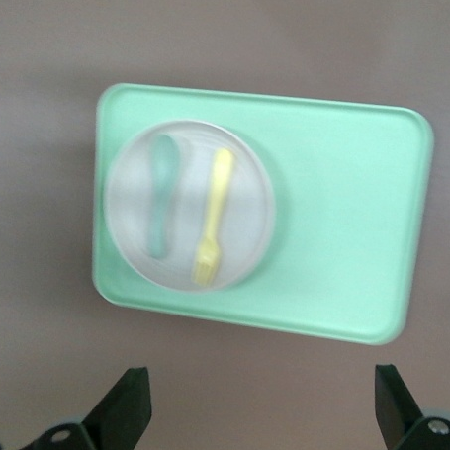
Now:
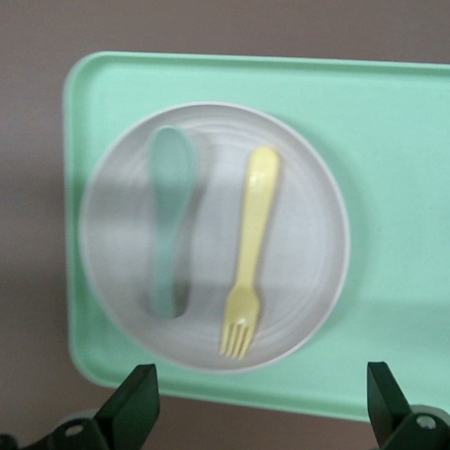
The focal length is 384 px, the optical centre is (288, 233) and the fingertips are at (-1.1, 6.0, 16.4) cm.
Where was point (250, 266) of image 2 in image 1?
[213, 226]
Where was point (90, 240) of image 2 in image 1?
[111, 205]
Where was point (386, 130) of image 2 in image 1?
[301, 140]
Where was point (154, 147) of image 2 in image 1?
[154, 146]
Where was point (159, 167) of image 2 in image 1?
[157, 159]
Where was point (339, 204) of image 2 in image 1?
[269, 188]
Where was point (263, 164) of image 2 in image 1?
[223, 160]
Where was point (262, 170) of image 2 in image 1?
[222, 164]
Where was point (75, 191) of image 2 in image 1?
[102, 172]
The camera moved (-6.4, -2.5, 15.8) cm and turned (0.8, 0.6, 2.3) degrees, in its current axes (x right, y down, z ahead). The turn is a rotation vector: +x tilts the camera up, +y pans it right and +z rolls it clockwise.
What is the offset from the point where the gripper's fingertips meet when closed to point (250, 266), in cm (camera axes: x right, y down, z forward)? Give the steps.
Match in image 1: (213, 226)
Lens distortion: small
Corrected for the turn = (213, 226) rotated by (-0.8, -0.6, -2.3) degrees = (209, 234)
Shift in x = 209 − 250 = -41 px
Pixels from centre = 209 − 288 = -79 px
Depth = (focal length × move right − pixels from centre × move ahead) ÷ shift = (384 × (-6.4) − (-79) × 15.8) ÷ (-41) = (-2457.6 − (-1248.2)) ÷ (-41) = -1209.4 ÷ (-41) = 29.5 cm
Right of the camera = (x − centre x) × depth ÷ focal length = (250 − 288) × 29.5 ÷ 384 = -2.9 cm
Down from the camera = (y − centre y) × depth ÷ focal length = (266 − 233) × 29.5 ÷ 384 = 2.5 cm
Offset = (right, down, depth) − fingertips = (-2.9, 2.5, 29.5) − (-1.1, 6.0, 16.4) = (-1.8, -3.5, 13.1) cm
Between the fingers? no
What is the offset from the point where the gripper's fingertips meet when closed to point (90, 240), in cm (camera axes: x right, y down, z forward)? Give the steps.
Match in image 1: (111, 205)
Lens distortion: small, but the parallax is too slight for a reliable depth
Depth ≈ 29.6 cm
Right of the camera ≈ -15.4 cm
Down from the camera ≈ 0.6 cm
Offset = (right, down, depth) − fingertips = (-15.4, 0.6, 29.6) − (-1.1, 6.0, 16.4) = (-14.3, -5.4, 13.2) cm
Between the fingers? no
